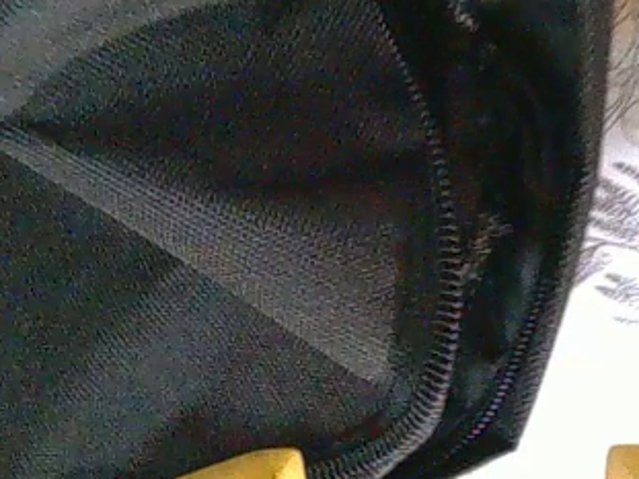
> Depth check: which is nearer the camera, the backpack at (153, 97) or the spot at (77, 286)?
The backpack at (153, 97) sits closer.
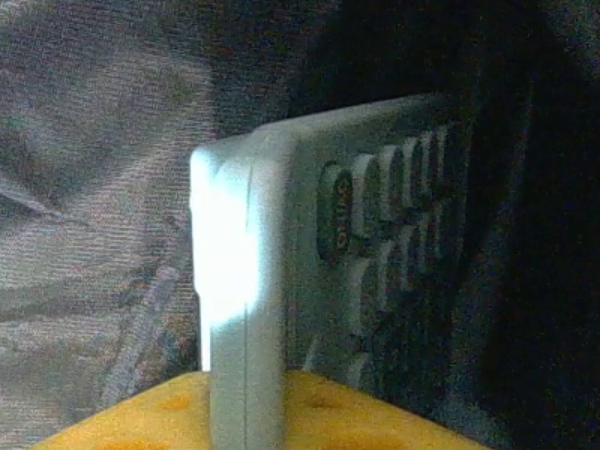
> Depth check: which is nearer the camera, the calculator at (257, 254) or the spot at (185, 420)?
The spot at (185, 420) sits closer.
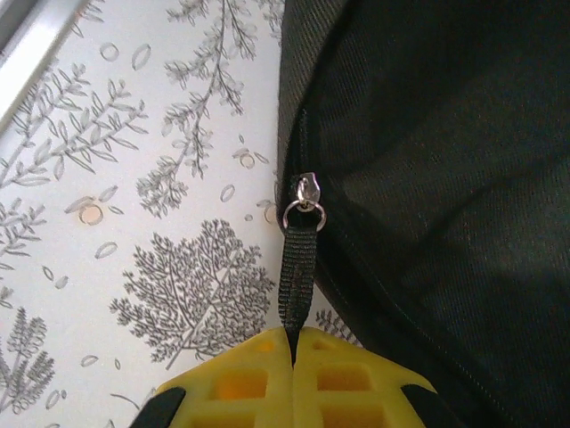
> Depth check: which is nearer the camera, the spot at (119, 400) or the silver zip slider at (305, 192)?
The silver zip slider at (305, 192) sits closer.
